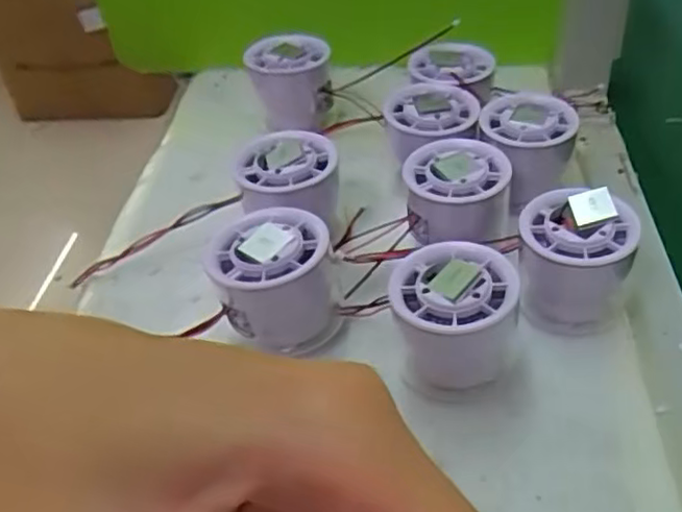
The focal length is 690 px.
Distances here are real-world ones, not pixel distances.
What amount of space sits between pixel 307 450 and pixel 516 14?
382 millimetres

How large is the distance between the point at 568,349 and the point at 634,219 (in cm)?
7.3

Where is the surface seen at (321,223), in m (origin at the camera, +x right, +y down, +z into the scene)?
(-0.008, -0.016, 0.346)

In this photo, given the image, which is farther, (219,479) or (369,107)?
(369,107)

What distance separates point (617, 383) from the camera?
0.311 metres

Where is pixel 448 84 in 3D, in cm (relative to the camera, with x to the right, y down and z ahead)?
(6.9, -10.8, 43.6)

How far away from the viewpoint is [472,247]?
31.6 centimetres

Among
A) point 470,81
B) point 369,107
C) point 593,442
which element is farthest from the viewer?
point 369,107

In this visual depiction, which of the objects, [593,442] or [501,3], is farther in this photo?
[501,3]

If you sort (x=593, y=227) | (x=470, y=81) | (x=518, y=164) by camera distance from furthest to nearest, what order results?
(x=470, y=81), (x=518, y=164), (x=593, y=227)

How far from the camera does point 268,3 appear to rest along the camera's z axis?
0.459 m

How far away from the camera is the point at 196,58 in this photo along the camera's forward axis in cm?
58.0

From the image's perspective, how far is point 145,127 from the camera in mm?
2724

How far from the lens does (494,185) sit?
0.356 m

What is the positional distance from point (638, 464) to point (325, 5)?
32.3cm

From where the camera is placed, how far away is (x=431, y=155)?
0.380m

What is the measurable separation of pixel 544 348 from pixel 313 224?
0.133 m

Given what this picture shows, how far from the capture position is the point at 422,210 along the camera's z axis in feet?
1.195

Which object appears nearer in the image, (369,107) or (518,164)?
(518,164)

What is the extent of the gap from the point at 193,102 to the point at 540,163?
1.066 feet

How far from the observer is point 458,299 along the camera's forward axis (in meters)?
0.290

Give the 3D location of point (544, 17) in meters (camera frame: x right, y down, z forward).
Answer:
(0.129, -0.151, 0.425)

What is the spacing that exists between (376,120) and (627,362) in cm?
25.6
